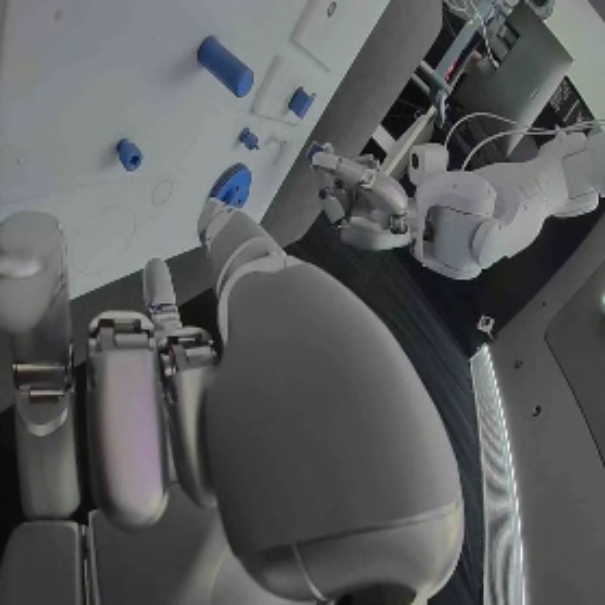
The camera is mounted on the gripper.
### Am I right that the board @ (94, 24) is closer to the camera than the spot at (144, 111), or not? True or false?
true

